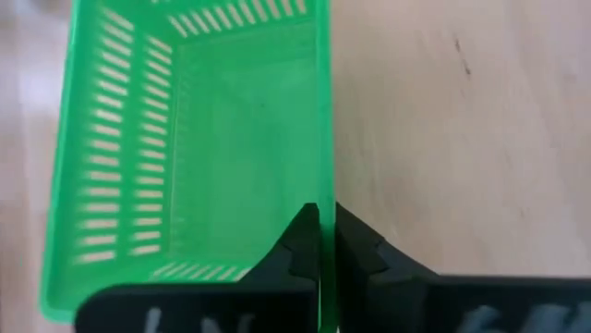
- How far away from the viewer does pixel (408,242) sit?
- around 15.9 centimeters
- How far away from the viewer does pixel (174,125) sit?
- around 19.4 centimeters
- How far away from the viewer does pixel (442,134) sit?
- around 15.9 centimeters
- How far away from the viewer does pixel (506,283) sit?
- around 3.5 centimeters
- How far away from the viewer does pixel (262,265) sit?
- around 6.3 centimeters
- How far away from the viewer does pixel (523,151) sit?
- around 14.6 centimeters
